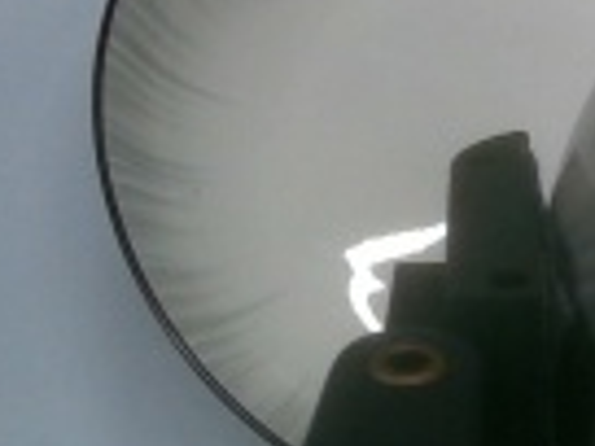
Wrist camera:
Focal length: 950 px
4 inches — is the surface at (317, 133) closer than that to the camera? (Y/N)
N
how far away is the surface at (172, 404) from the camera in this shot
7.8 inches
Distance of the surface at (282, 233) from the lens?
8.1 inches
